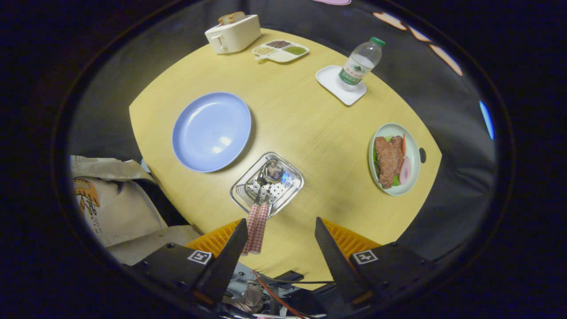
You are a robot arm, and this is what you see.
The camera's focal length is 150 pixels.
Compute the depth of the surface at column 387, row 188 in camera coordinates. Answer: 27.1 cm
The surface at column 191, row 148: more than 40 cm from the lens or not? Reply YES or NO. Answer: NO
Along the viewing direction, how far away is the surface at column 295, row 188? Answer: 29.7 cm
